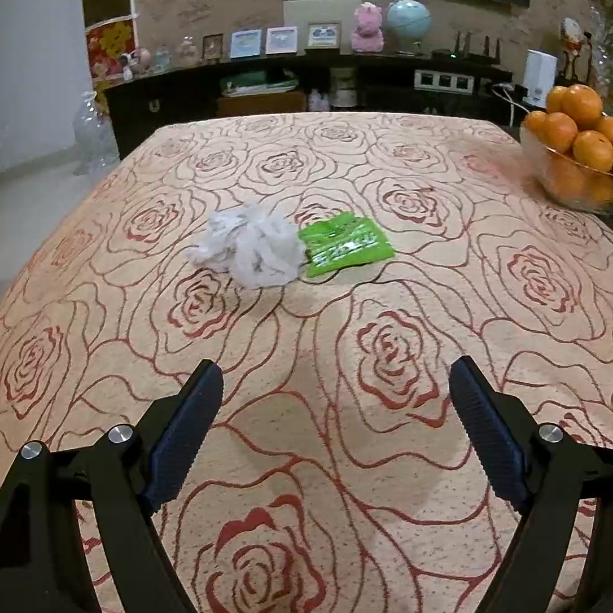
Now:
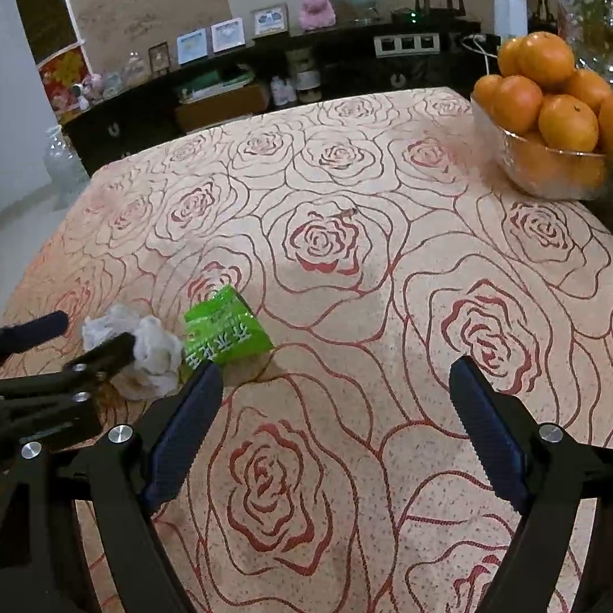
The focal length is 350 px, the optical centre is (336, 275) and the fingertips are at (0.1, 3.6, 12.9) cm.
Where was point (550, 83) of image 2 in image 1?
[583, 121]
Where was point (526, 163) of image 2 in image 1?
[559, 178]
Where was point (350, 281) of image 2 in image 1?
[437, 231]
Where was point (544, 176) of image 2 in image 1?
[572, 188]
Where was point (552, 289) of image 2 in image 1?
[578, 260]
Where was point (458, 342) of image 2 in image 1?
[519, 276]
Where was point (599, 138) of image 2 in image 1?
out of view
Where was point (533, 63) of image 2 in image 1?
[573, 105]
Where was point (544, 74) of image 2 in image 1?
[580, 115]
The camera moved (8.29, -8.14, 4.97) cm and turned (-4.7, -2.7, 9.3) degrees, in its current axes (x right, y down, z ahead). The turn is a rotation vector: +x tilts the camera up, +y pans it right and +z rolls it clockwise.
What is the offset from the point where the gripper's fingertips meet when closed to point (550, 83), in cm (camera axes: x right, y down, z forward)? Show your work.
Match in image 1: (583, 121)
Lens distortion: too large to triangulate
Depth by eye: about 20.2 cm
Right of the camera: about 16.5 cm
Down from the camera: about -14.8 cm
Offset = (right, down, depth) - fingertips = (16.5, -14.8, 20.2) - (0.1, 3.6, 12.9) = (16.4, -18.4, 7.3) cm
Would closing now pinch that exact spot? no
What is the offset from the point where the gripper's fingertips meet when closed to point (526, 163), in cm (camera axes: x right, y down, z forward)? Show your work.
Match in image 1: (559, 178)
Lens distortion: too large to triangulate
Depth by eye: about 23.9 cm
Right of the camera: about 15.1 cm
Down from the camera: about -8.9 cm
Offset = (right, down, depth) - fingertips = (15.1, -8.9, 23.9) - (0.1, 3.6, 12.9) = (15.0, -12.5, 11.0) cm
Would closing now pinch that exact spot? no
